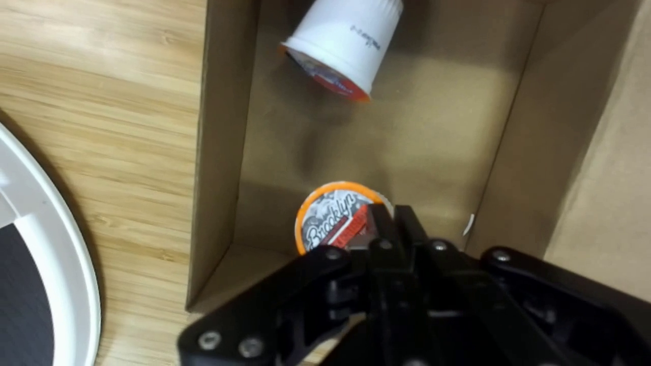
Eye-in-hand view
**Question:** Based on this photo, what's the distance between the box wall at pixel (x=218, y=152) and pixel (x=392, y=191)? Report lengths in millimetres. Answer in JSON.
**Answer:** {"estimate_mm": 102}

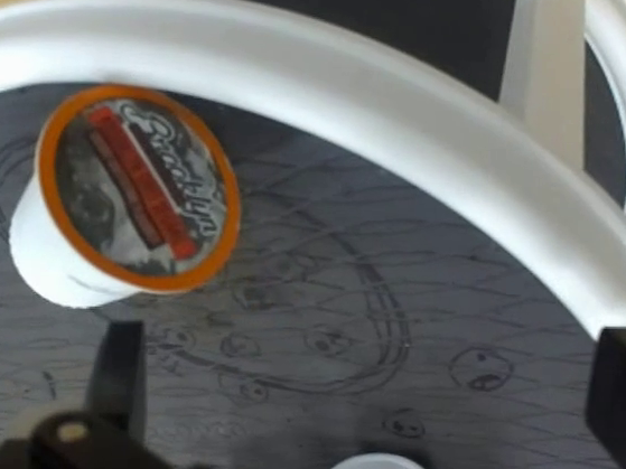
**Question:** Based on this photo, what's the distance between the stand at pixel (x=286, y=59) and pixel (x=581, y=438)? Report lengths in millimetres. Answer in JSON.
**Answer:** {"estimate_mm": 133}

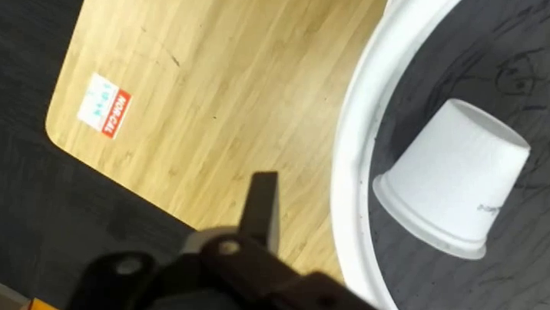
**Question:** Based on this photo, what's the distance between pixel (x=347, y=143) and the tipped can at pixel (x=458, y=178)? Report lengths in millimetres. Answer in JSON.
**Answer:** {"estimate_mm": 54}

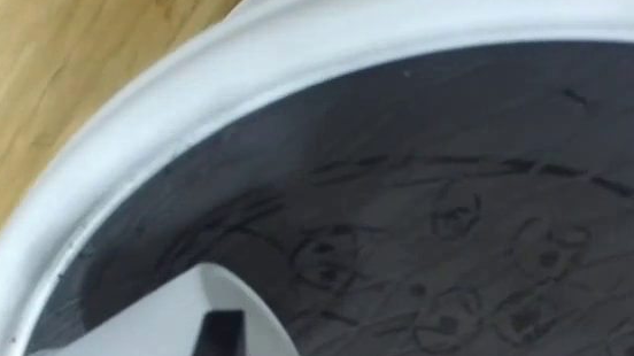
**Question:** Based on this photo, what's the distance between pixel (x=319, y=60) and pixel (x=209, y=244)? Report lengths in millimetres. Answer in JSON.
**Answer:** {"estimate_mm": 49}

